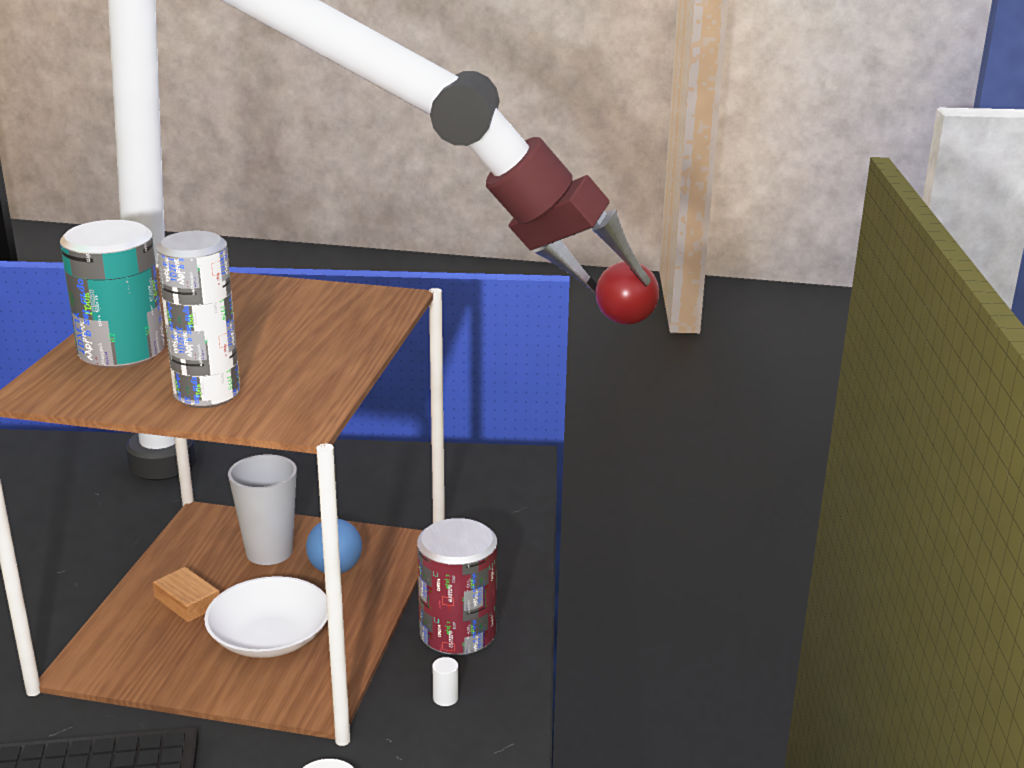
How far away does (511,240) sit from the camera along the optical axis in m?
3.99

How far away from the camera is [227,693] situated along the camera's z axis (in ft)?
3.71

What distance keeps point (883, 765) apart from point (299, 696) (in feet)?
1.93

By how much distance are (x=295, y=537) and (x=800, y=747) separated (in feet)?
2.50

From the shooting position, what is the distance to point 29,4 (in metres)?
3.96

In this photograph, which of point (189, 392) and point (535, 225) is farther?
point (535, 225)

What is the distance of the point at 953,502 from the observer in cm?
107.6

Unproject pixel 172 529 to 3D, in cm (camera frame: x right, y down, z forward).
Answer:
(-36.7, 15.7, 136.9)

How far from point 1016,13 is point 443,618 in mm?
2574

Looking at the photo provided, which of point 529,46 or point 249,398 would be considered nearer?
point 249,398

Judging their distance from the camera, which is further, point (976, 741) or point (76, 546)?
point (76, 546)

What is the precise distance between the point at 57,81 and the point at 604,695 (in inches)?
114.66

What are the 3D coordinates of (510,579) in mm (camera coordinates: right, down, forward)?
(-2, 201, 1304)

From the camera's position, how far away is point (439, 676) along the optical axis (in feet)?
3.66

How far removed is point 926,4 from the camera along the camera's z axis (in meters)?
3.46

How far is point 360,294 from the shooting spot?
123.4cm

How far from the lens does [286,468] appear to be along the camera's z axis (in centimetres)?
131.4

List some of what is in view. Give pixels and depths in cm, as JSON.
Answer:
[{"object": "block", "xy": [185, 593], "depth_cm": 123.0}, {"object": "cylinder", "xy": [445, 681], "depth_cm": 111.6}]
